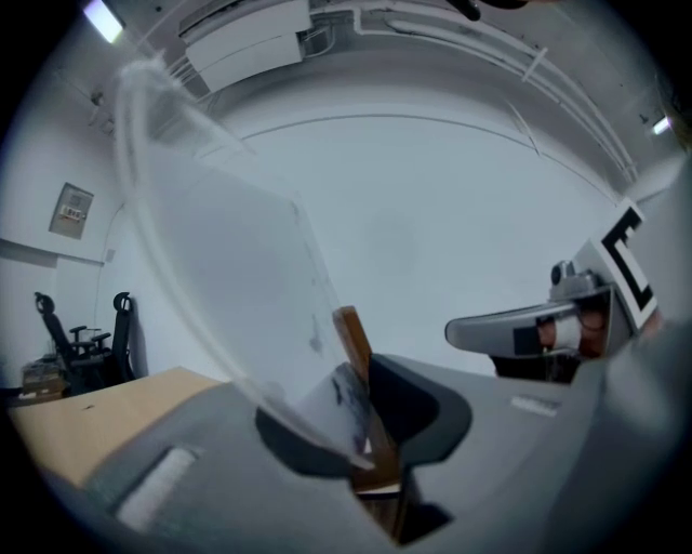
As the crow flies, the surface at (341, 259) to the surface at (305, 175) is 43.4 cm.
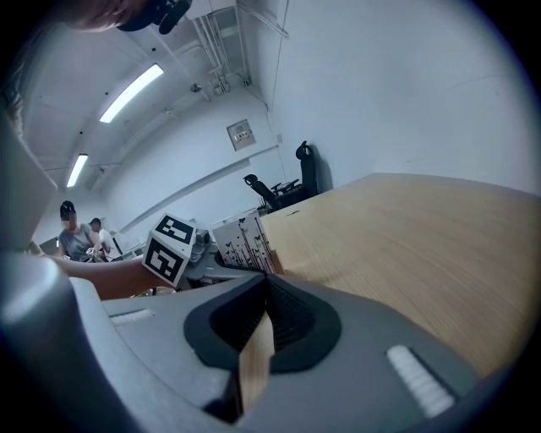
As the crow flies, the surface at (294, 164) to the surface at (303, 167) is 61.3 cm.
